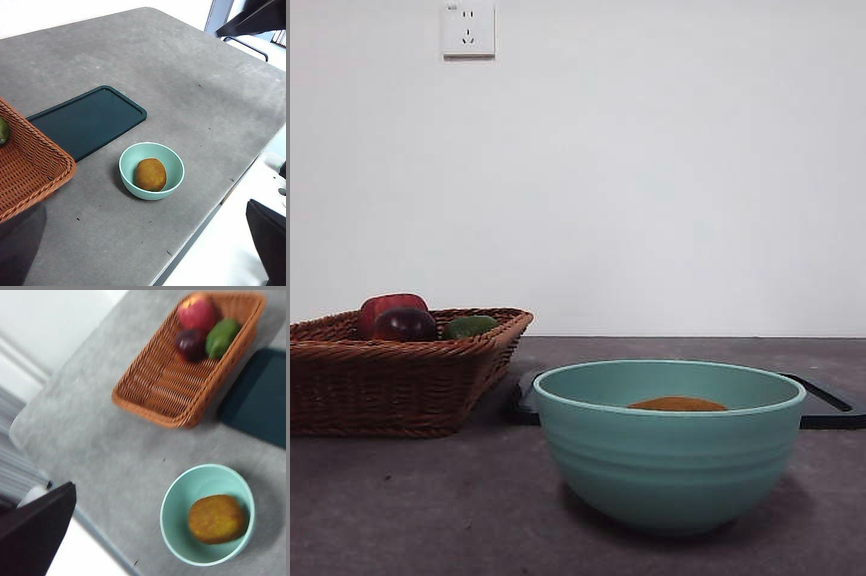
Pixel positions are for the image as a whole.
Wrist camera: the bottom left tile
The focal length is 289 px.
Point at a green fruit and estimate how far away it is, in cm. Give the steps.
Pixel: (220, 337)
Edge pixels: (208, 357), (232, 318)
Span in pixels = sqrt((232 - 208)^2 + (357 - 318)^2) = 46 px
Actual span: about 7.6 cm
Distance from the camera = focal length * actual span / span in pixels = 289 * 7.6 / 46 = 47.7 cm
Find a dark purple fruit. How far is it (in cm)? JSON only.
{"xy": [190, 343], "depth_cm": 51.2}
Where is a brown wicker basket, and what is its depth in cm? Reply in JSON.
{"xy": [184, 356], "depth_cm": 53.8}
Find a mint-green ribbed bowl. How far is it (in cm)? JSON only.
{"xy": [177, 515], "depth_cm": 38.6}
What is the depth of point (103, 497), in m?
0.49
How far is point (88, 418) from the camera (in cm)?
62.5
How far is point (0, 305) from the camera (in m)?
1.19
